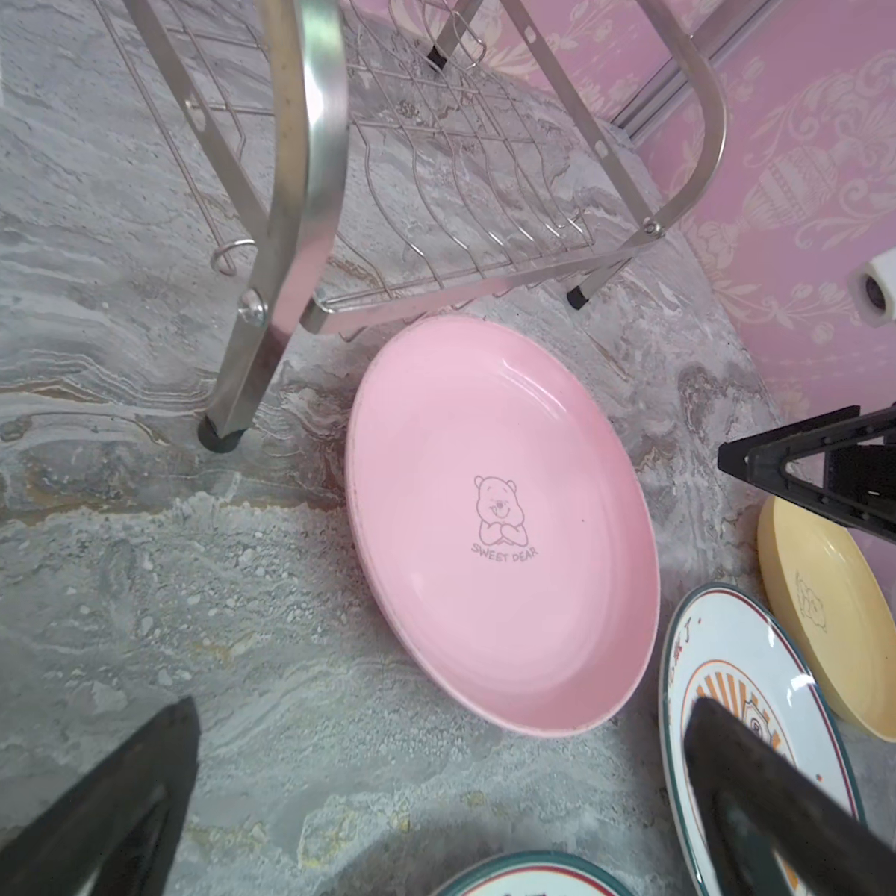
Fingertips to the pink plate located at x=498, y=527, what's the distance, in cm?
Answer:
18.2 centimeters
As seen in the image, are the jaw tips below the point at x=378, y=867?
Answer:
no
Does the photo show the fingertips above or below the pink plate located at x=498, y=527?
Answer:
below
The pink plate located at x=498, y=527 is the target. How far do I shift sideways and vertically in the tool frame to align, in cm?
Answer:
3.3 centimeters to the right and 7.5 centimeters down
